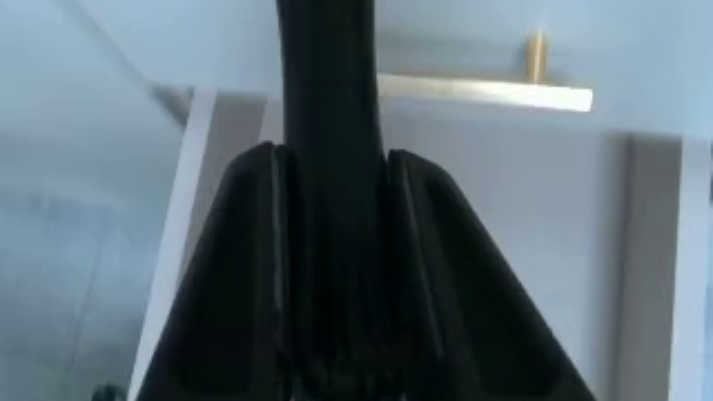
Relative to the camera, the spot at <125, 59> sits at a depth of 16 in.
The spot at <159, 99> and the spot at <620, 248> sit about 14 in from each other.
The z-distance from the camera to the spot at <620, 248> is 22 in.
